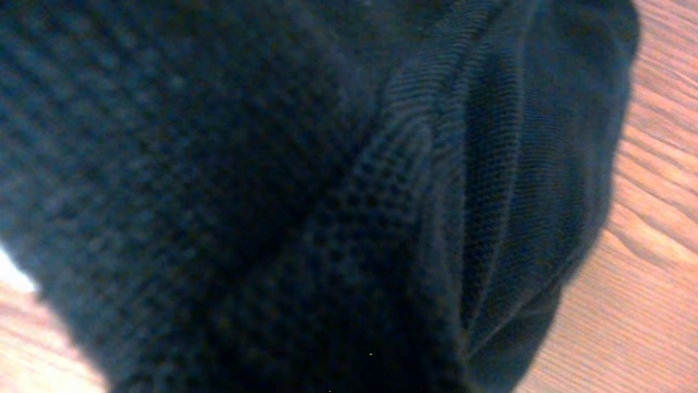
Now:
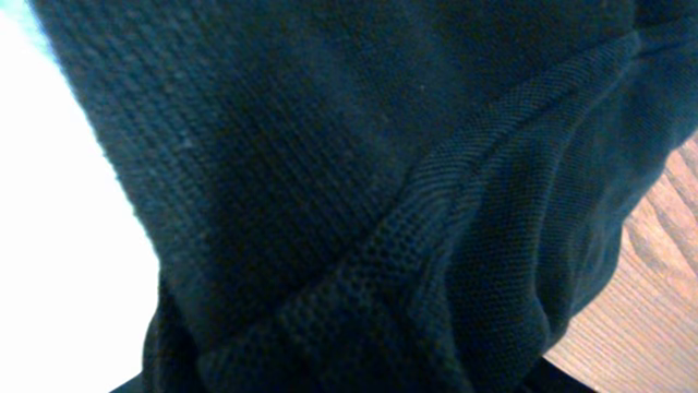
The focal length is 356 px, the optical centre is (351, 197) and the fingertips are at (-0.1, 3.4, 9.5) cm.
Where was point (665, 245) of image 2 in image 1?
[663, 242]
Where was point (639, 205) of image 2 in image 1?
[616, 212]
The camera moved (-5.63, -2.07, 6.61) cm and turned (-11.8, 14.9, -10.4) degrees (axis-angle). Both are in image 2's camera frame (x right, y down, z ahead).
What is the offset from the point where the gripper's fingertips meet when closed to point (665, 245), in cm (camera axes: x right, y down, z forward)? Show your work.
Match in image 1: (663, 242)
Lens distortion: small
With the camera's turn undone = (663, 242) rotated by (11.8, -14.9, 10.4) degrees = (520, 206)
Parallax in x = 520 - 665 = -145 px
Pixels from centre = 520 - 351 = 169 px
Depth = (focal length * move right - pixels from centre * move ahead) / parallax = (356 * (-5.63) - 169 * 6.61) / (-145) = (-2004.28 - 1117.09) / (-145) = -3121.37 / (-145) = 21.5 cm
Right of the camera: about 19.3 cm
Down from the camera: about 2.9 cm
Offset = (right, down, depth) - fingertips = (19.3, 2.9, 21.5) - (-0.1, 3.4, 9.5) = (19.4, -0.5, 12.0) cm
Between the fingers? no
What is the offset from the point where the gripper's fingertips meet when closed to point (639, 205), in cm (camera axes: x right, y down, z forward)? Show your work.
Match in image 1: (616, 212)
Lens distortion: small
With the camera's turn undone = (616, 212) rotated by (11.8, -14.9, 10.4) degrees = (494, 175)
Parallax in x = 494 - 639 = -145 px
Pixels from centre = 494 - 351 = 143 px
Depth = (focal length * move right - pixels from centre * move ahead) / parallax = (356 * (-5.63) - 143 * 6.61) / (-145) = (-2004.28 - 945.23) / (-145) = -2949.51 / (-145) = 20.3 cm
Right of the camera: about 16.7 cm
Down from the camera: about 0.5 cm
Offset = (right, down, depth) - fingertips = (16.7, 0.5, 20.3) - (-0.1, 3.4, 9.5) = (16.8, -2.9, 10.8) cm
Between the fingers? no
